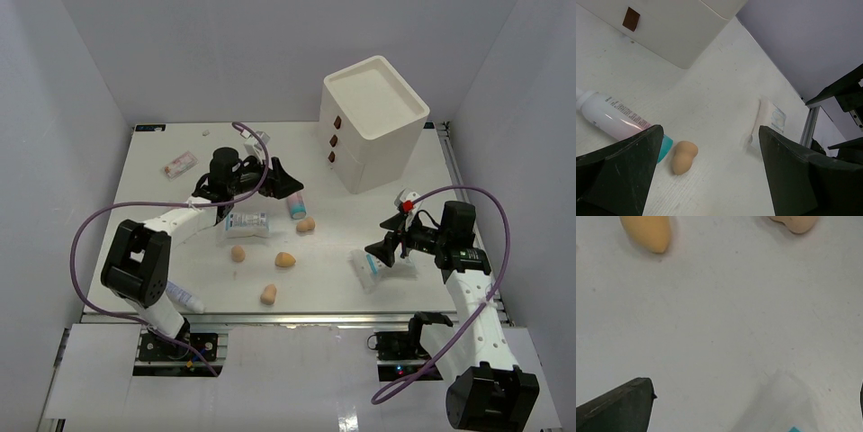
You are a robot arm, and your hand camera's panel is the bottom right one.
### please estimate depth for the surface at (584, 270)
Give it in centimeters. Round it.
Looks like 38 cm.

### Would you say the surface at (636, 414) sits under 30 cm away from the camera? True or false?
true

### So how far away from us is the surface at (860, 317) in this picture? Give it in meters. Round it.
Somewhere near 0.31 m.

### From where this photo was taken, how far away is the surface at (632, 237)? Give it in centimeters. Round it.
It's roughly 36 cm from the lens.

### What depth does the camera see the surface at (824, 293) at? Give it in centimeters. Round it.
It's roughly 32 cm from the lens.

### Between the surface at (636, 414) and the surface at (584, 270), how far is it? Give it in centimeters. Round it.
28 cm

